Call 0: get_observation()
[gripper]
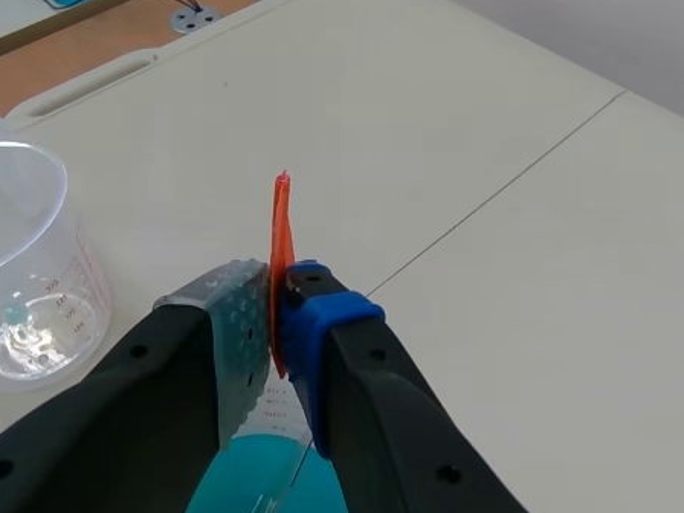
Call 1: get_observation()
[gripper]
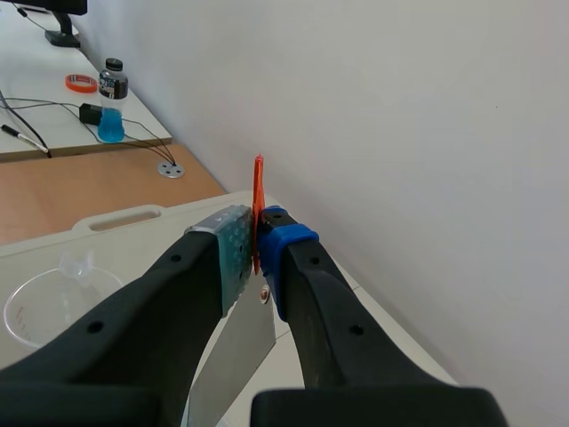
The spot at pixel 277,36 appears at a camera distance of 29.1 inches.
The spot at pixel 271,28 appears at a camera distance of 29.4 inches.
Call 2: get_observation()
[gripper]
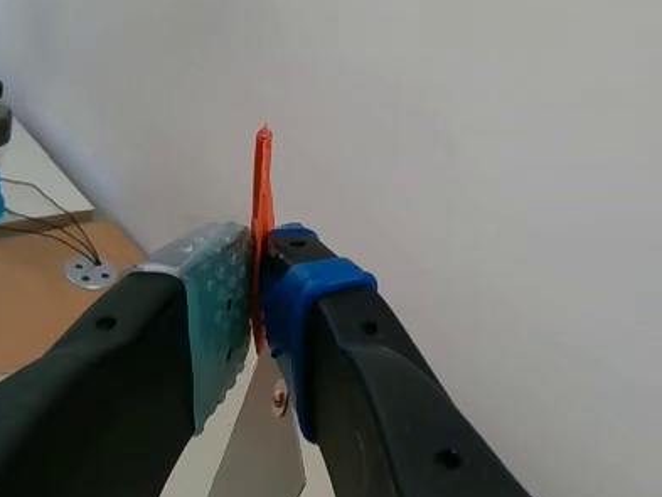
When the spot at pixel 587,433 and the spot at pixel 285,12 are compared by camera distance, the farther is the spot at pixel 285,12.
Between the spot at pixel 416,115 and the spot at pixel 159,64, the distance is 17.9 inches.
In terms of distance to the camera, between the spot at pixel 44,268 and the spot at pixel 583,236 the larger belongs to the spot at pixel 44,268.
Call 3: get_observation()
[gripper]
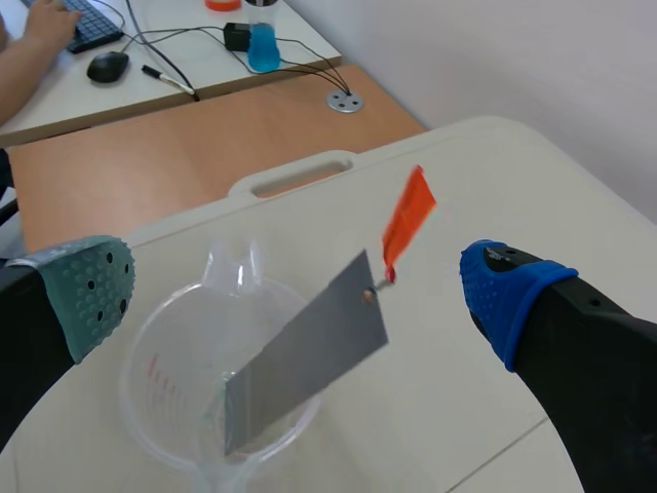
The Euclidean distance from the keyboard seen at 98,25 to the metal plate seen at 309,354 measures 40.0 inches.
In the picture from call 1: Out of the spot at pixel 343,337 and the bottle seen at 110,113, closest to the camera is the spot at pixel 343,337.
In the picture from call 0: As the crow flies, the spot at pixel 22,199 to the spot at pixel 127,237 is 2.7 inches.
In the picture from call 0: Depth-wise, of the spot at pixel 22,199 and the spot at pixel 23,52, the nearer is the spot at pixel 22,199.
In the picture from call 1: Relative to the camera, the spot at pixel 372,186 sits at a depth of 26.2 inches.
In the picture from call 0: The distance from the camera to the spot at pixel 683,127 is 15.5 inches.
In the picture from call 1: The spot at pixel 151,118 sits 44.9 inches from the camera.
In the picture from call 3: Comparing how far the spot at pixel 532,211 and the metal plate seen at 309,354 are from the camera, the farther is the spot at pixel 532,211.
